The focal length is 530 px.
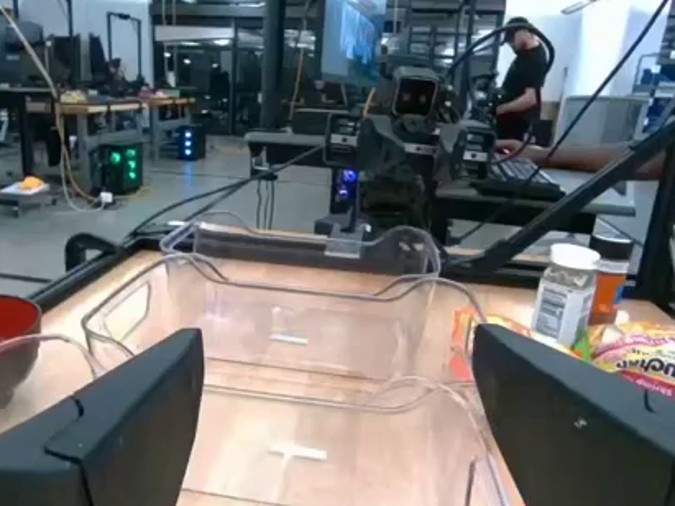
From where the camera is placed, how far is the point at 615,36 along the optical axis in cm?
429.4

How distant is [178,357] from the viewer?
8.8 centimetres

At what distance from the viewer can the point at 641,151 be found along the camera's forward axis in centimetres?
70.6

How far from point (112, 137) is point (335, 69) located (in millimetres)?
4248

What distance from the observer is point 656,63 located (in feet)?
14.446

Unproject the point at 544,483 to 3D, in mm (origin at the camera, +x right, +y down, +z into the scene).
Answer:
(32, 36, 86)

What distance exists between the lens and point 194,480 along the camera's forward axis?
0.342 metres

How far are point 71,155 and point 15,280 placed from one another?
6.846 ft

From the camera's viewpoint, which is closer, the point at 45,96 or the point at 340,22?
the point at 340,22

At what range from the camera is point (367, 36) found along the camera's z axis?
136.4cm

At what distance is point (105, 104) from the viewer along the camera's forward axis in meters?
4.525

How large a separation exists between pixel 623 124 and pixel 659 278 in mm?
3296

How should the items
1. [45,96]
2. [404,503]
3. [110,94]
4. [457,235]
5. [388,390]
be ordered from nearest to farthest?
[404,503]
[388,390]
[457,235]
[45,96]
[110,94]

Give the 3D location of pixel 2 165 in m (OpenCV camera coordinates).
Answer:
(-2.898, -0.762, 4.315)

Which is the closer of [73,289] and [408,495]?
[408,495]

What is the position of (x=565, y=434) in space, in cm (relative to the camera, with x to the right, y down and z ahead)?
(3.3, 2.6, 8.0)

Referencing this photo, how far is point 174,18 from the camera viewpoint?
17.437 feet

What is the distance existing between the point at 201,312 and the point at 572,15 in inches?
188.15

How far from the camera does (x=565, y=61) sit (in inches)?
176.51

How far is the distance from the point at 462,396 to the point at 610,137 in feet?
12.062

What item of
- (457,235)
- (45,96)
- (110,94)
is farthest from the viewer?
(110,94)

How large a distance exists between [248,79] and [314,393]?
206.32 inches
